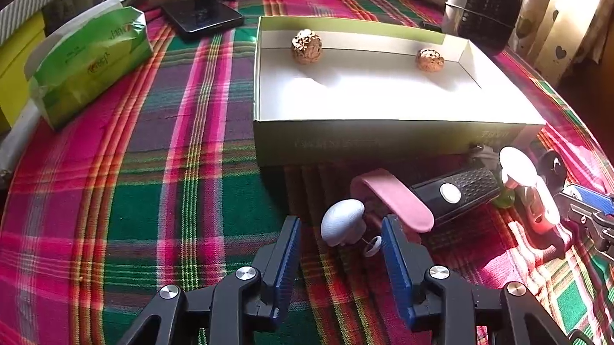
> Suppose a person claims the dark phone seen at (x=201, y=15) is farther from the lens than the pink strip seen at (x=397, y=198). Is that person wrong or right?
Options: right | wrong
right
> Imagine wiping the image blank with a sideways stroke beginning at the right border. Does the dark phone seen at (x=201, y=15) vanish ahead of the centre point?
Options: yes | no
no
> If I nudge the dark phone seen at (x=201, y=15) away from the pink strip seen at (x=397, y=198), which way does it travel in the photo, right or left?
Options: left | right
left
